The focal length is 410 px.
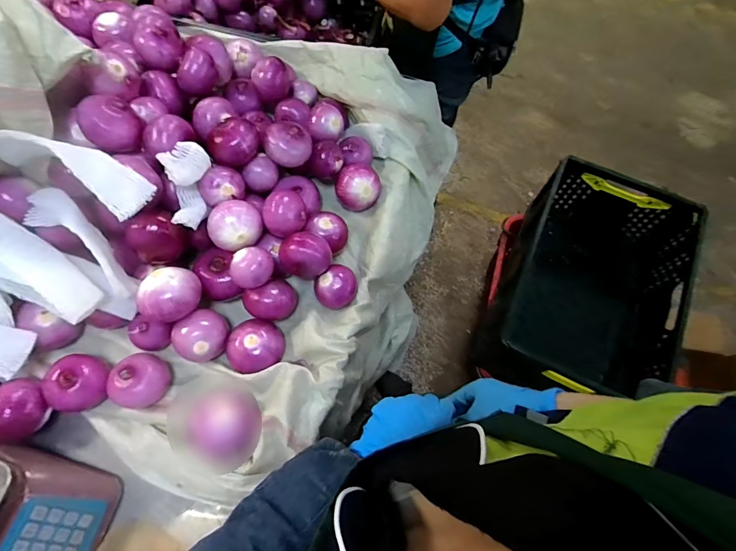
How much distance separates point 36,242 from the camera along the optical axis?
63.0 centimetres

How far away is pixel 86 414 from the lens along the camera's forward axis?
67.5cm

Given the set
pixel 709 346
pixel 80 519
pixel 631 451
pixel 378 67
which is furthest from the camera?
pixel 709 346

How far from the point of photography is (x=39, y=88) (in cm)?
59.8

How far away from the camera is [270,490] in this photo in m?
0.406

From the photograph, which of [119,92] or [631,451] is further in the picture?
[119,92]

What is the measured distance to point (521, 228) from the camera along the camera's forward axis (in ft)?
4.559

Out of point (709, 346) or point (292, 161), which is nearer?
point (292, 161)

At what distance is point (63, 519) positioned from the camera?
597 mm

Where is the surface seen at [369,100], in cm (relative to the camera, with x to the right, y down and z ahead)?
(0.3, -34.7, 81.3)

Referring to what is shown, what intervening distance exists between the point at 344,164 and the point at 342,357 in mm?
371

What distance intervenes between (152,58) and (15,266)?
44.6 centimetres

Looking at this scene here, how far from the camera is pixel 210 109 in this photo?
74.3 centimetres

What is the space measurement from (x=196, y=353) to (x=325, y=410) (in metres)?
0.228

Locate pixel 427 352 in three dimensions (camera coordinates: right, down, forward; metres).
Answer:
(0.240, 0.312, 1.652)

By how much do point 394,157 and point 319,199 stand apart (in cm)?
17.4

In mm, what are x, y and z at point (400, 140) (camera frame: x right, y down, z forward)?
(64, -272, 824)

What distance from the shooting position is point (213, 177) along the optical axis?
0.686 metres

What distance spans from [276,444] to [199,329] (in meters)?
0.224

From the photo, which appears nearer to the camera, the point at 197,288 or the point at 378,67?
the point at 197,288

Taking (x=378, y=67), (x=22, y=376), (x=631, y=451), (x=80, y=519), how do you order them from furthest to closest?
(x=378, y=67)
(x=22, y=376)
(x=80, y=519)
(x=631, y=451)

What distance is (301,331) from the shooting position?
693 mm

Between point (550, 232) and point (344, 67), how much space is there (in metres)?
1.013
